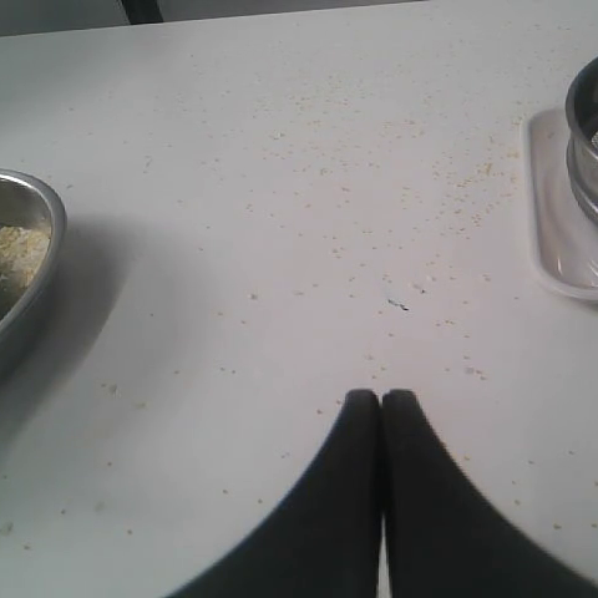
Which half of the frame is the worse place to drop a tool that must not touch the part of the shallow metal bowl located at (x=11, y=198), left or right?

left

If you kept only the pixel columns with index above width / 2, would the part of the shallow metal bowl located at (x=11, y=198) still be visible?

no

